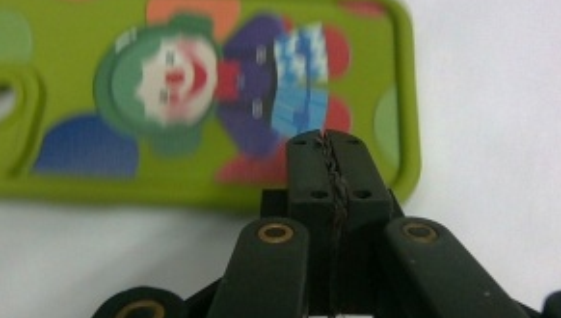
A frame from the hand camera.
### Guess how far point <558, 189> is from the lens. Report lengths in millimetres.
About 126 millimetres

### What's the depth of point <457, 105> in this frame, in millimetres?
About 134 millimetres

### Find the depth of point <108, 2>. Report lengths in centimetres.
About 13.4 centimetres

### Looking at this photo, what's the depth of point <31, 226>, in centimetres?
About 12.2 centimetres

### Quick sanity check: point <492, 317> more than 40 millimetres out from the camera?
Yes

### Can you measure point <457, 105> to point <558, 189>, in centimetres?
About 3.9 centimetres

